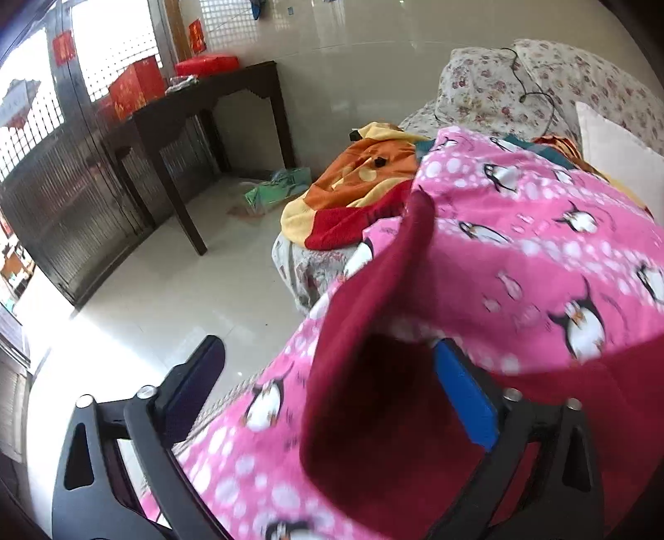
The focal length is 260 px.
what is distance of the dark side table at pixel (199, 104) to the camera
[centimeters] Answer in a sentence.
The dark side table at pixel (199, 104) sits about 84.4 cm away.
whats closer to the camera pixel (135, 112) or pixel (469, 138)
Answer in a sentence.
Pixel (469, 138) is closer.
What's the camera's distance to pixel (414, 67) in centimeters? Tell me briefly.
Close to 74.5 cm.
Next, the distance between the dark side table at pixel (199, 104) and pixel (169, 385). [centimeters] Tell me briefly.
Estimated: 121.2 cm.
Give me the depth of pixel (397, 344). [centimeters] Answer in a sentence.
Pixel (397, 344) sits about 15.8 cm away.
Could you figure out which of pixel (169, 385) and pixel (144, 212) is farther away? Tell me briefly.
Pixel (144, 212), by depth.
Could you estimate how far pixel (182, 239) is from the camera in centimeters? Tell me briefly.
About 139.8 cm.
